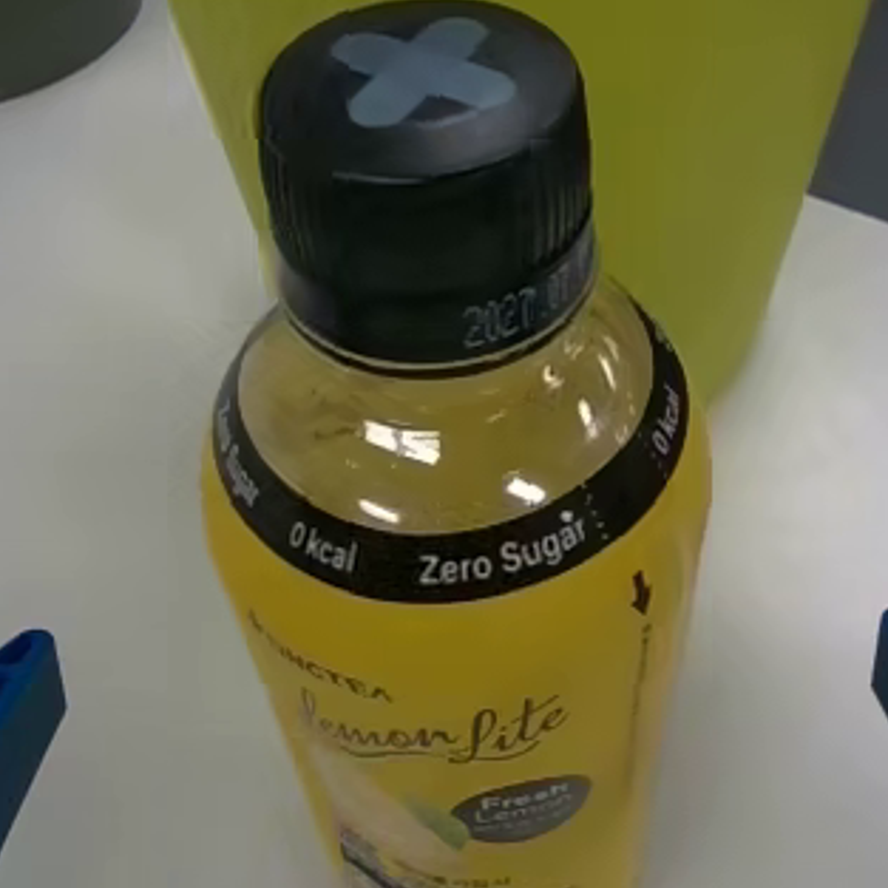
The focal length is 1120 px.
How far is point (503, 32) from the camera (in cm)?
10.3
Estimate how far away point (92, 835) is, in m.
0.254
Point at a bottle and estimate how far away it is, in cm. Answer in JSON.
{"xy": [458, 526], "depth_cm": 11.2}
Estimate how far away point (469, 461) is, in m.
0.111
